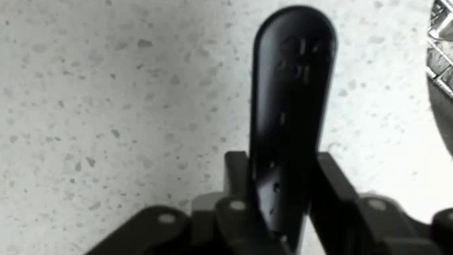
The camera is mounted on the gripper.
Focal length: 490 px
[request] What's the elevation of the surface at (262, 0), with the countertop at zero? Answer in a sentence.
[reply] The surface at (262, 0) is 0.000 m above the countertop.
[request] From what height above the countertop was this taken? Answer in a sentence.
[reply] The camera is 0.167 m above the countertop.
